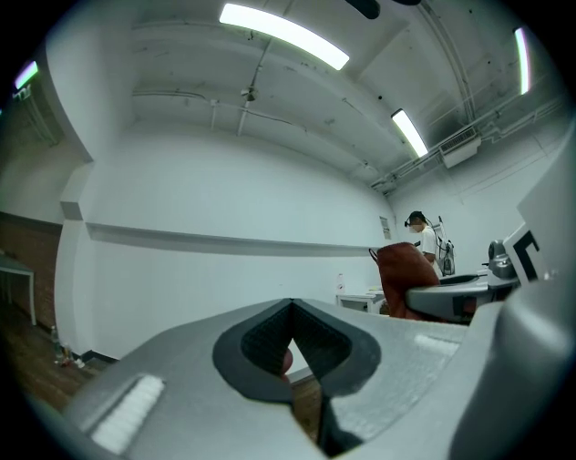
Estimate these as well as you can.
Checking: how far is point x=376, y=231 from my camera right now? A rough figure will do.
248 centimeters

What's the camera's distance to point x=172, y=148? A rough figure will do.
121 centimeters

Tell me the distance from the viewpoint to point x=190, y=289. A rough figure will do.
108 centimeters

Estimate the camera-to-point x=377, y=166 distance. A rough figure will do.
256 centimeters

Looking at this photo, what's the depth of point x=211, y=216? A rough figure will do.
124 centimeters

